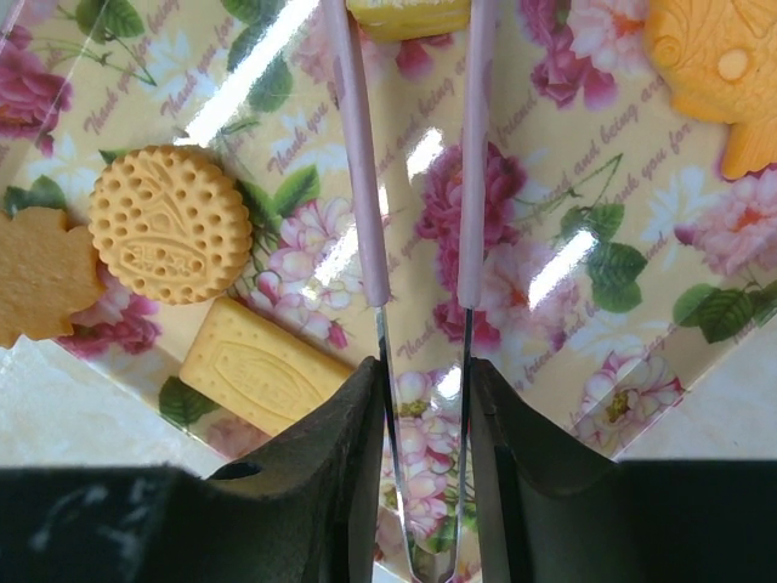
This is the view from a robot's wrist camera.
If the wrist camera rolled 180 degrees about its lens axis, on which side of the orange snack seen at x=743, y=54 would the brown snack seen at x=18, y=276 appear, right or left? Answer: Right
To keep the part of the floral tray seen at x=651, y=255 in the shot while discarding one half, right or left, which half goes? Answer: Left
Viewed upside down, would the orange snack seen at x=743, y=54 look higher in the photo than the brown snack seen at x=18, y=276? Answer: No
